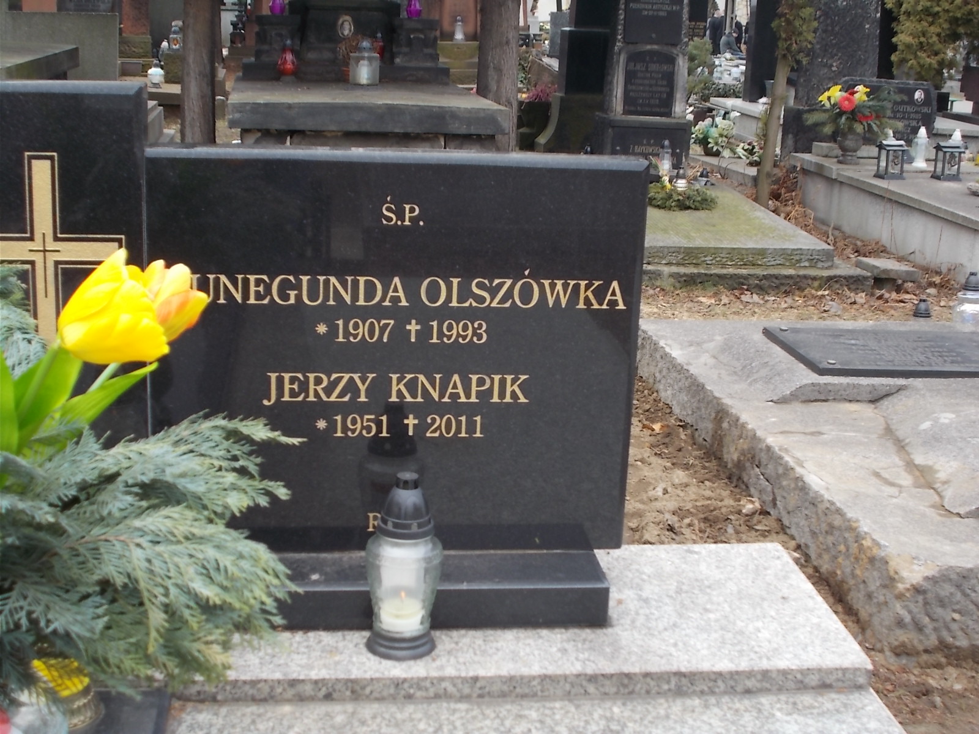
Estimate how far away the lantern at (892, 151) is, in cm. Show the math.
Opposite edges: (891, 130), (885, 179)
Real size ≈ 26.7 cm
Size in pixels = sqrt((891 - 885)^2 + (179 - 130)^2) = 49 px
Focal length ≈ 1410 px
Distance from the camera = focal length * real size / size in pixels = 1410 * 26.7 / 49 = 768.3 cm
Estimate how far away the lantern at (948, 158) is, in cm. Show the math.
Opposite edges: (957, 129), (952, 181)
Real size ≈ 28.5 cm
Size in pixels = sqrt((957 - 952)^2 + (181 - 129)^2) = 52 px
Distance from the camera = focal length * real size / size in pixels = 1410 * 28.5 / 52 = 772.8 cm
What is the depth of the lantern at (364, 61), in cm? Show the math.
Opposite edges: (365, 37), (363, 85)
Real size ≈ 24.0 cm
Size in pixels = sqrt((365 - 363)^2 + (85 - 37)^2) = 48 px
Distance from the camera = focal length * real size / size in pixels = 1410 * 24.0 / 48 = 705.0 cm
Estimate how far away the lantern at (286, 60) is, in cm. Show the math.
Opposite edges: (288, 39), (288, 76)
Real size ≈ 18.8 cm
Size in pixels = 76 - 39 = 37 px
Distance from the camera = focal length * real size / size in pixels = 1410 * 18.8 / 37 = 716.4 cm
